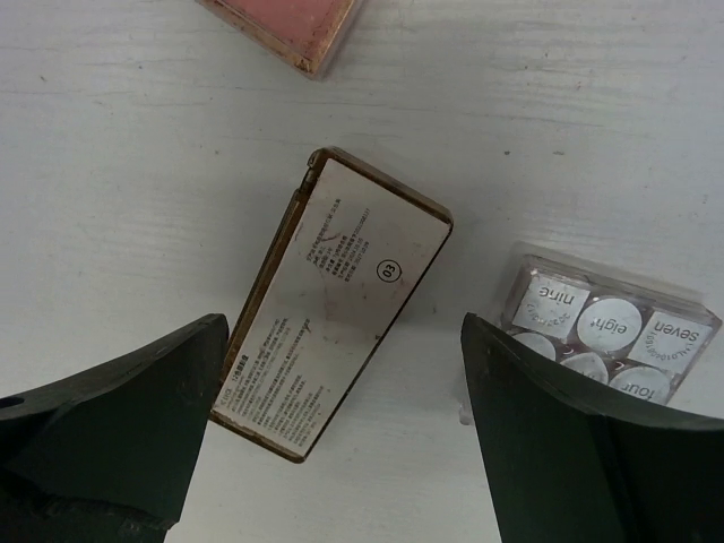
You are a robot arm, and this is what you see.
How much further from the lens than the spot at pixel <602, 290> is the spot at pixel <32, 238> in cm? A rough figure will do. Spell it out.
Four centimetres
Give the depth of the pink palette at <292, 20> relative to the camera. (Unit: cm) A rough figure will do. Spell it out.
Thirteen centimetres
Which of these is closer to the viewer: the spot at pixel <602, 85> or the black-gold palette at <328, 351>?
The spot at pixel <602, 85>
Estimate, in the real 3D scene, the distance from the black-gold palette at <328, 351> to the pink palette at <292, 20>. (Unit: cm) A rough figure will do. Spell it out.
Eleven centimetres
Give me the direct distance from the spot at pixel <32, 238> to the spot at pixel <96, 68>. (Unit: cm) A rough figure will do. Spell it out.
Eight centimetres
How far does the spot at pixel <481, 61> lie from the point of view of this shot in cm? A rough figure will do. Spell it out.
Thirteen centimetres
